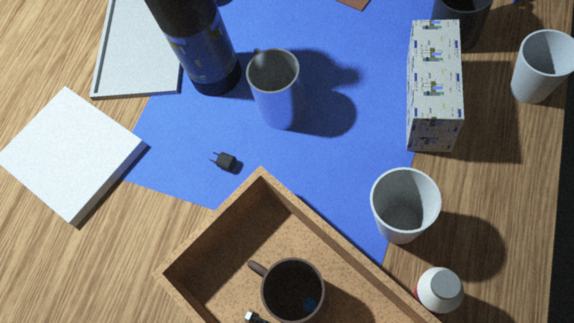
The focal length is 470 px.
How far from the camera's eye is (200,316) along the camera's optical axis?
0.573 metres

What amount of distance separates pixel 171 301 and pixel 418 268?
1.132 ft

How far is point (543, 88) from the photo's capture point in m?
0.655

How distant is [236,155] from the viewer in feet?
2.429

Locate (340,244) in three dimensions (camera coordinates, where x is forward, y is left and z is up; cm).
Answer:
(58.4, -6.6, -10.3)

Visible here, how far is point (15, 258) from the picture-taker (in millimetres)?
723

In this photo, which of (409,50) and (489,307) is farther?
(409,50)

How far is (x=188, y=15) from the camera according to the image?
2.028ft

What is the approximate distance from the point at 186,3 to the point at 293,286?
15.67 inches

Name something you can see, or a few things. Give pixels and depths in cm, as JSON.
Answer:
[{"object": "mug", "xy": [275, 77], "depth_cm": 74.3}, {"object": "cup", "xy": [544, 59], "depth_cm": 69.1}, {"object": "box", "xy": [70, 155], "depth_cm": 76.0}]

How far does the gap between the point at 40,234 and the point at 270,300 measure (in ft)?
1.278

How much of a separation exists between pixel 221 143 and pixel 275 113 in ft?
0.367

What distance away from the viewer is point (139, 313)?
0.662 meters

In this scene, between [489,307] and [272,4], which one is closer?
[489,307]

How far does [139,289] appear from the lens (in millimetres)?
676

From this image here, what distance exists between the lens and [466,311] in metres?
0.603

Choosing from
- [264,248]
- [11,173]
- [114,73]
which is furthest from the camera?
[114,73]

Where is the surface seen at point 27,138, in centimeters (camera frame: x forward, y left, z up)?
(78.6, 43.3, 3.9)
